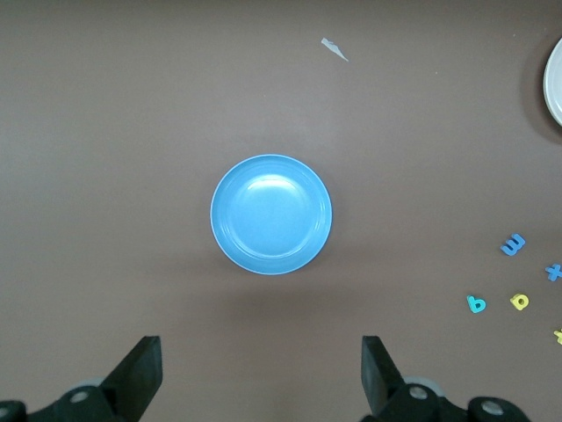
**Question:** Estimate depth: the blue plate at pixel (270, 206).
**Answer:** 22.4 inches

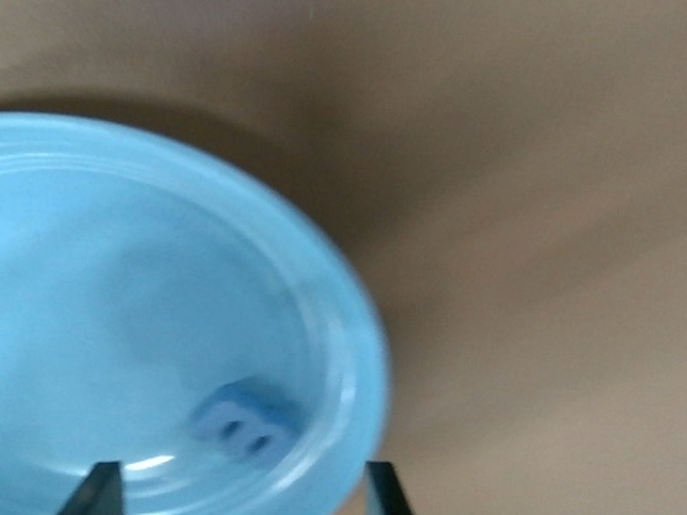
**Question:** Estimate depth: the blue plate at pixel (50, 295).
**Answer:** 6.8 inches

